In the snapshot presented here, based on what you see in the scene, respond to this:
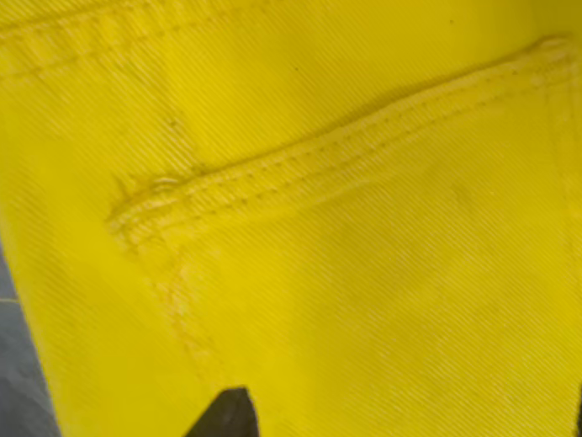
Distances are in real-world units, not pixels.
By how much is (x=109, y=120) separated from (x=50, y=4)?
0.029m

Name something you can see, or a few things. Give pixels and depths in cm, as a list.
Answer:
- trousers [331, 39]: 14.6 cm

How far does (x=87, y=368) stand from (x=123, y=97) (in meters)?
0.067

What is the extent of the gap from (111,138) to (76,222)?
0.022m

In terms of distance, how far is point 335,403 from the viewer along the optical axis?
0.178 metres

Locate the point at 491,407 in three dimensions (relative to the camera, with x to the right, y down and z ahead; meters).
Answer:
(0.064, 0.055, 0.182)

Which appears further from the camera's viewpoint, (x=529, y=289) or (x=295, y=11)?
(x=529, y=289)

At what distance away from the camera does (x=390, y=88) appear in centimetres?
15.1

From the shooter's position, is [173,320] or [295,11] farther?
[173,320]

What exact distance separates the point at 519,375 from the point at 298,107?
0.106m

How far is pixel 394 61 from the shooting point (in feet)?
0.487

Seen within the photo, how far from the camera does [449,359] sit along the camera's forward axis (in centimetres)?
17.7

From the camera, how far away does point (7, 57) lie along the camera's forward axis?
0.143 metres

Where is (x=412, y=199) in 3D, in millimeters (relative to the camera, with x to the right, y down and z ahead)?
(36, -5, 162)

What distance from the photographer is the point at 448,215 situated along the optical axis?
164 mm

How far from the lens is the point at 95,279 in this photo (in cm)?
16.2

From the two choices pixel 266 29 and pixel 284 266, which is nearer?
pixel 266 29

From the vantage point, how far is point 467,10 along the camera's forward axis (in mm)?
144
